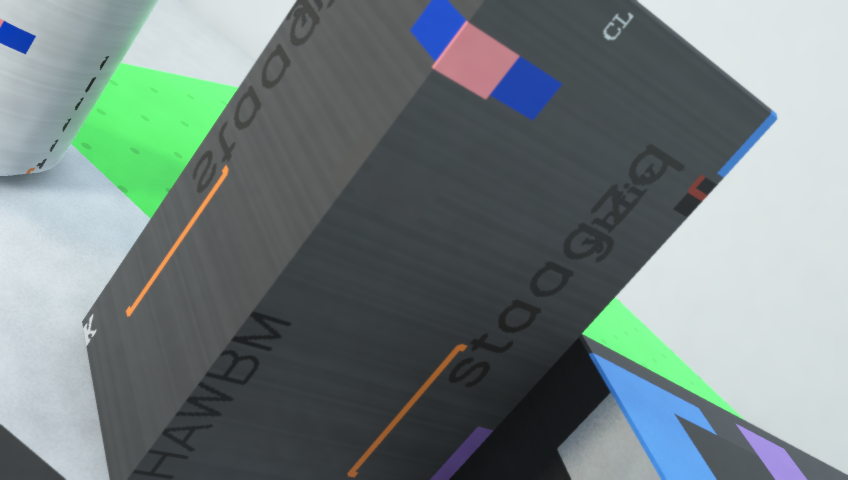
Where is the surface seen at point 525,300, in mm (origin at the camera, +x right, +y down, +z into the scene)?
(25, 15, 226)

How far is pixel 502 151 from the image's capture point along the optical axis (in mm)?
194

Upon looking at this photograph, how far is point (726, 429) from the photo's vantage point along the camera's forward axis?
265 millimetres

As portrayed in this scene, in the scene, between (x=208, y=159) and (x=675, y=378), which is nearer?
(x=208, y=159)

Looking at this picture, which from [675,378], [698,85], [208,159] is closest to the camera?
[698,85]

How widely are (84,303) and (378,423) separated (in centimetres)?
9.4

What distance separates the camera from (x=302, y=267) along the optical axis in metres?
0.193

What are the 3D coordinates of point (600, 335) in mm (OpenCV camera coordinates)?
(104, 56, 550)

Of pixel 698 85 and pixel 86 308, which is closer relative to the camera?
pixel 698 85

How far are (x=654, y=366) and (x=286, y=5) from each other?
307.7 centimetres

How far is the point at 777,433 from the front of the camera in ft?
12.229

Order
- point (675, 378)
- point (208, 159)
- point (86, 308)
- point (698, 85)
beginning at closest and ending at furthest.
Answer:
point (698, 85) < point (208, 159) < point (86, 308) < point (675, 378)

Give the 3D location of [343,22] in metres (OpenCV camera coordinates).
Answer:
(-0.017, -0.047, 0.204)

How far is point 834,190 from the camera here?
3.404m

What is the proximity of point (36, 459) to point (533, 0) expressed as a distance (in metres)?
0.127

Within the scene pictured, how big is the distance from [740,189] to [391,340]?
135.36 inches

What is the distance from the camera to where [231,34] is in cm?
348.7

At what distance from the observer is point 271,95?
0.217 meters

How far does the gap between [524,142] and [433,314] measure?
0.155 ft

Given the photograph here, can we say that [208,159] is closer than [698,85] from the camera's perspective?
No

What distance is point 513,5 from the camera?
173 millimetres

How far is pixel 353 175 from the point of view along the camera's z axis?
0.601ft

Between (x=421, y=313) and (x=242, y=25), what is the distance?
3423 millimetres
